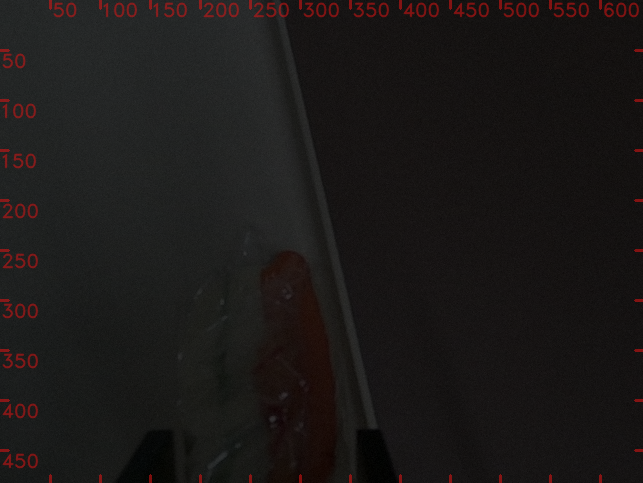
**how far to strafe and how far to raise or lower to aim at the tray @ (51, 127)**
The sideways and vertical offset from the gripper's axis to the tray @ (51, 127) is 91mm to the left and 96mm up.

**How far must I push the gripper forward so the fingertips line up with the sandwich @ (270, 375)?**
Ignoring sideways offset, the sandwich @ (270, 375) is ahead of the fingertips along the gripper's axis by 27mm.

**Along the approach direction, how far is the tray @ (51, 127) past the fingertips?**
Looking down the gripper's axis, the fingertips are behind the tray @ (51, 127) by 79mm.

